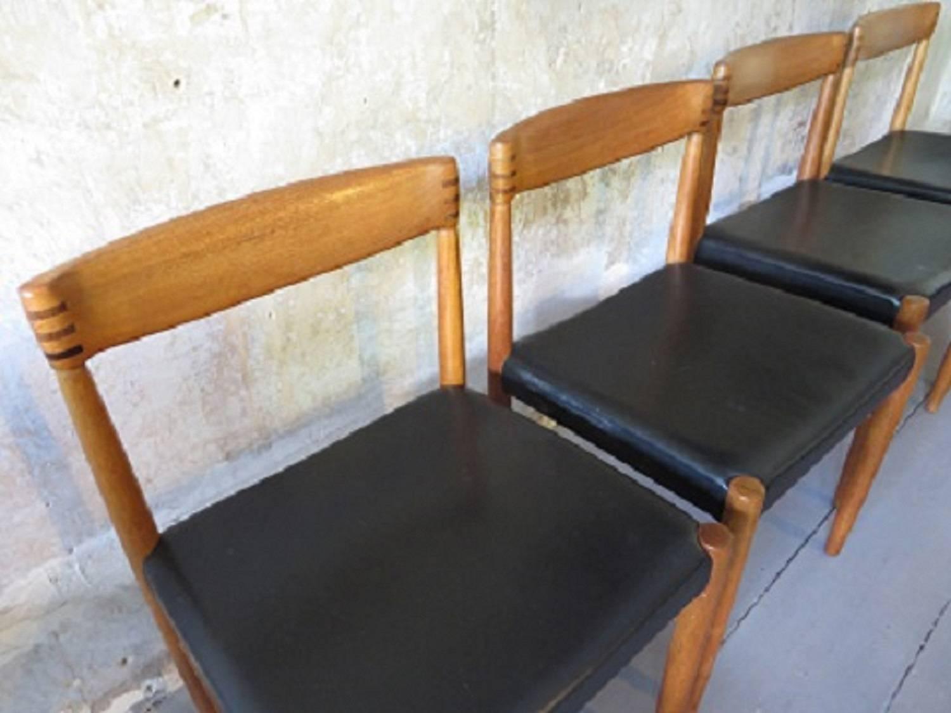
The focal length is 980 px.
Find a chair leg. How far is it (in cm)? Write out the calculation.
Position in the image: (871, 450)
Edges: (825, 551), (922, 334)
Size in pixels = sqrt((922 - 825)^2 + (551 - 334)^2) = 238 px
Actual size ≈ 34.3 cm
Depth = focal length * actual size / size in pixels = 980 * 34.3 / 238 = 141.2 cm
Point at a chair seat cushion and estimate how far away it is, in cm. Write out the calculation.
Position in the image: (707, 380)
Edges: (502, 374), (899, 383)
Size in pixels = sqrt((899 - 502)^2 + (383 - 374)^2) = 397 px
Actual size ≈ 49.6 cm
Depth = focal length * actual size / size in pixels = 980 * 49.6 / 397 = 122.4 cm
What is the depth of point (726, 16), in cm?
158.5
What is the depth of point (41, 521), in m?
1.11
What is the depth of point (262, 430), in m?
1.24
